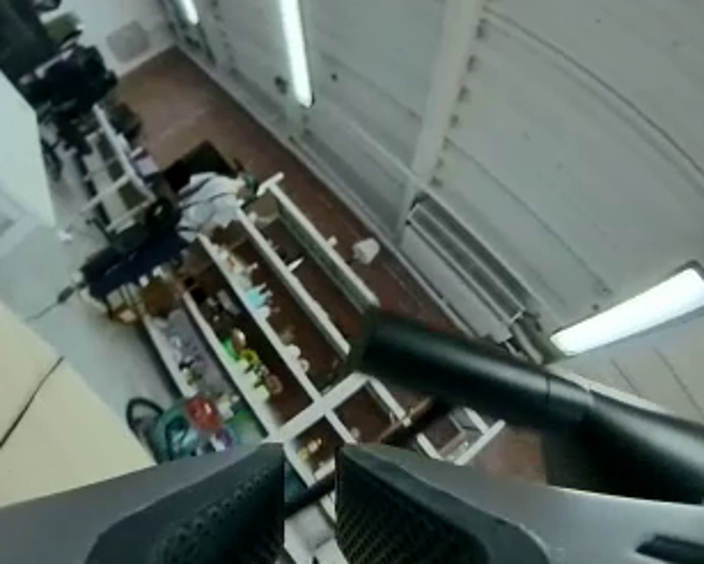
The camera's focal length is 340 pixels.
Point [19, 420] sits 0.32 m from the camera.
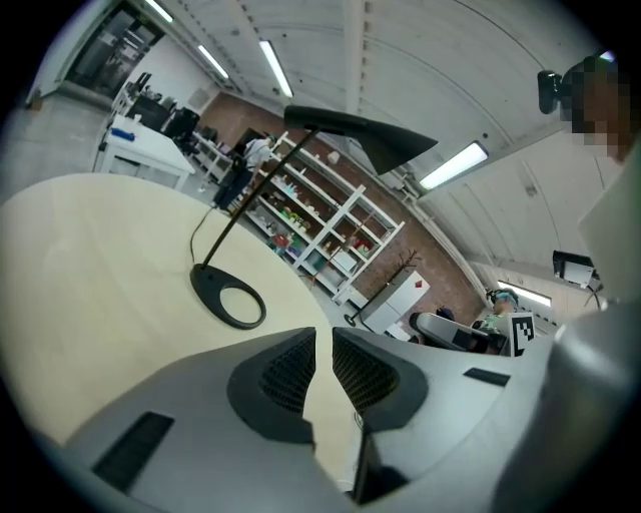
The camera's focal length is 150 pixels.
Point [400, 242] sits 3.11 m from the camera.
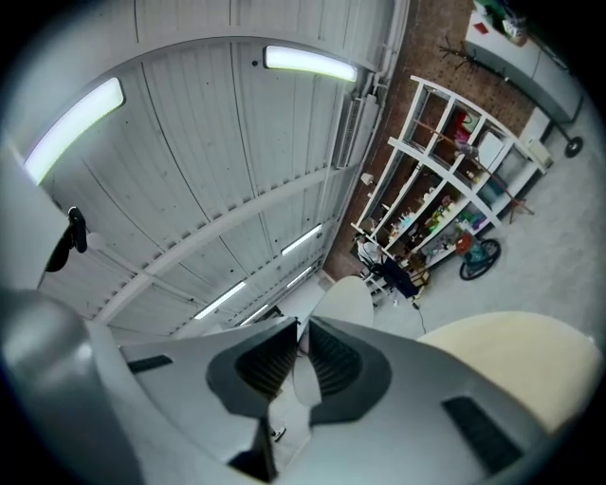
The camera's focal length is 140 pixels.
Point [419, 160] sits 1.48 m from the camera.
